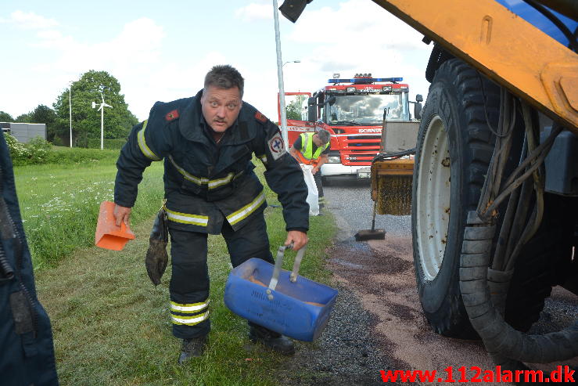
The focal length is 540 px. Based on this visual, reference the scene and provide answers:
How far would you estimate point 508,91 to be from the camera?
1.85 metres

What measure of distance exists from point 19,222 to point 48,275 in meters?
4.08

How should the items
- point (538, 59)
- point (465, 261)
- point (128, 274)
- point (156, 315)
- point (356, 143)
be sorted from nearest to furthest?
point (538, 59), point (465, 261), point (156, 315), point (128, 274), point (356, 143)

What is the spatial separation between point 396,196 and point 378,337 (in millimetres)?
2718

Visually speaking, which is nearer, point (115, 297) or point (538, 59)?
point (538, 59)

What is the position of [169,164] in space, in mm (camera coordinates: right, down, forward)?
(-731, -172, 3293)

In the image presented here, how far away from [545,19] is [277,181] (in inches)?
66.1

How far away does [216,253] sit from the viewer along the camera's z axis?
230 inches

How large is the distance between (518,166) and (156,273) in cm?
230

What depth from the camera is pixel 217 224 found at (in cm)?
322

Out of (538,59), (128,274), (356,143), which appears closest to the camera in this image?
(538,59)

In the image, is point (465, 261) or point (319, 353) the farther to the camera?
point (319, 353)

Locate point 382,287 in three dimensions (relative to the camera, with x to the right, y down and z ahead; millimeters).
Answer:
(767, 773, 4406)

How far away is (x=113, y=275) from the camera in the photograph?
511 cm

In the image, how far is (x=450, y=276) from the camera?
2535 mm

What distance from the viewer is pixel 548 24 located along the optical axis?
2.02 meters

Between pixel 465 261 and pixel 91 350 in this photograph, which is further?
pixel 91 350

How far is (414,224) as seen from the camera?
142 inches

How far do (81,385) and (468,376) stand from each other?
201 centimetres

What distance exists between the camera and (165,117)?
10.1 ft

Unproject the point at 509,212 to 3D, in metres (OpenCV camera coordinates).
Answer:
(0.82, 0.07, 2.00)

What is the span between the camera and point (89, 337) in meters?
3.51

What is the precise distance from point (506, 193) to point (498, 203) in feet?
0.14
